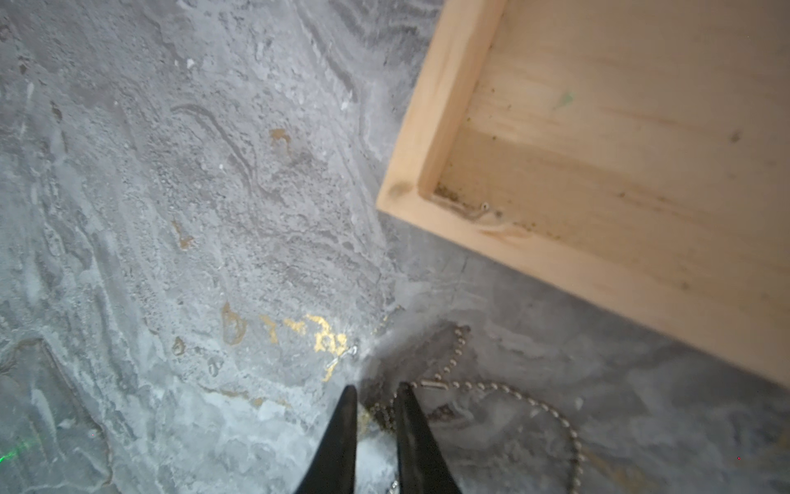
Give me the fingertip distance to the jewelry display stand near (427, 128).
~8.3 centimeters

